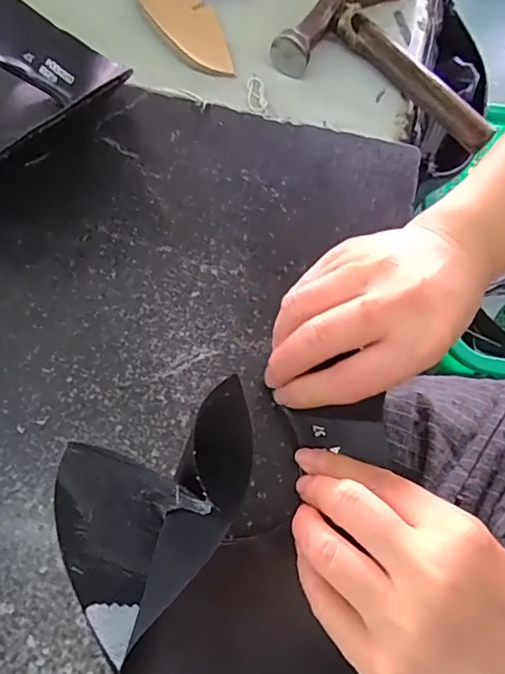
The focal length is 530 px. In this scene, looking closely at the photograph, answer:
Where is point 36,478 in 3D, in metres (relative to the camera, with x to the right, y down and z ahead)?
(-0.106, 0.070, 0.250)

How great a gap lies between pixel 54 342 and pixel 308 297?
13.9 cm

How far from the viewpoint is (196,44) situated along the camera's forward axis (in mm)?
415

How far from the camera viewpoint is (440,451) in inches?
14.90

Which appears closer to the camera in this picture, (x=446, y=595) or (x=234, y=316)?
(x=446, y=595)

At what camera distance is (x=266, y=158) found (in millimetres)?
349

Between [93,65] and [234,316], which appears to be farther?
[93,65]

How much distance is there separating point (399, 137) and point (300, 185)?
0.120 metres

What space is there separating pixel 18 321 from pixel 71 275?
0.130 feet

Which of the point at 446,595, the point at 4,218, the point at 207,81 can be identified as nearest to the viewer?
the point at 446,595

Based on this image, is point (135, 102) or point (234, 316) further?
point (135, 102)

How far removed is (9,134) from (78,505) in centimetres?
25.3

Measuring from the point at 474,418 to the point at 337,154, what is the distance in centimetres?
21.6

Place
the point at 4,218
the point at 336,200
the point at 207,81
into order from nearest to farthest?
the point at 4,218, the point at 336,200, the point at 207,81

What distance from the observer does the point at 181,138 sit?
0.347m

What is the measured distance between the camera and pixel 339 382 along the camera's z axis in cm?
23.8

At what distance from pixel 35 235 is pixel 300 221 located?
0.522ft

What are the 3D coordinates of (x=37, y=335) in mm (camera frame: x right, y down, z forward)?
(-118, -1, 281)

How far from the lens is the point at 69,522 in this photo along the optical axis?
214mm

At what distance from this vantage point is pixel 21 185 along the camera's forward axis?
0.318 meters

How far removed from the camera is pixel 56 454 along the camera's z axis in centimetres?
25.6

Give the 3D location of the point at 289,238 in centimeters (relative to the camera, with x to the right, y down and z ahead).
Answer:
(2.2, -5.9, 32.4)

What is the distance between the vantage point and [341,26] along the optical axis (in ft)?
1.400
